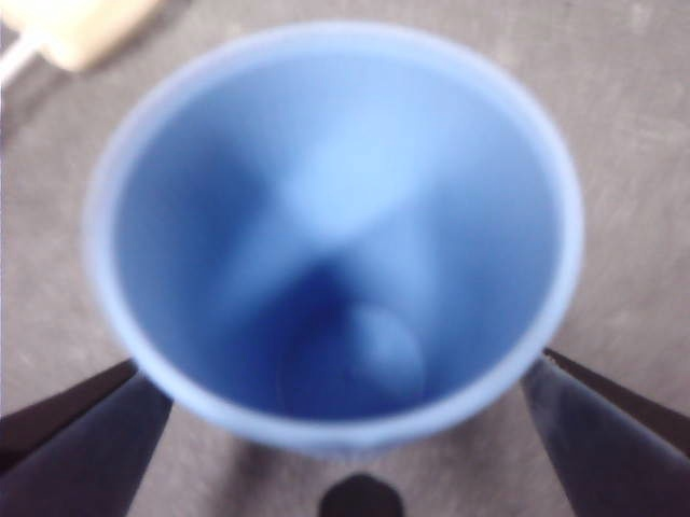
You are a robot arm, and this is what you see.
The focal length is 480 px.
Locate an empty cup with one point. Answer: column 334, row 215
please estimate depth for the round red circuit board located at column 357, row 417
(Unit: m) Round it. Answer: I don't see a round red circuit board.
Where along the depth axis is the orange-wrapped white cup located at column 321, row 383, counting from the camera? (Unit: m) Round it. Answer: This photo doesn't show any orange-wrapped white cup.
